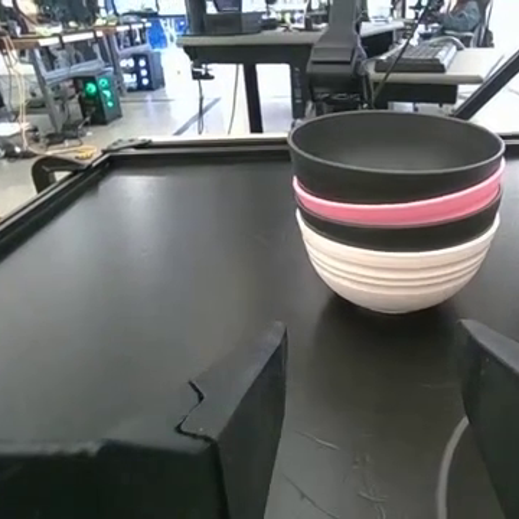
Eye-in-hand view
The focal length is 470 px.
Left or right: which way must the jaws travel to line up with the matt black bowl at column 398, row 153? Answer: That's right.
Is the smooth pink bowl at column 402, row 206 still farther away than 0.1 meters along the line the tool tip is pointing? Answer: yes
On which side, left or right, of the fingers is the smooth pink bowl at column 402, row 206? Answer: Going by the photo, right.
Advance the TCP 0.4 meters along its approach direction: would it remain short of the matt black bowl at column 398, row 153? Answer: no
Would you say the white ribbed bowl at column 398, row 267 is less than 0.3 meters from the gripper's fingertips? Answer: yes
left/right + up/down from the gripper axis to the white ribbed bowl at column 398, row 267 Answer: Move the gripper 0.032 meters right and 0.047 meters down.
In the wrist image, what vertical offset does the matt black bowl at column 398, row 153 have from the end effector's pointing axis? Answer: Nudge it 0.008 meters up.
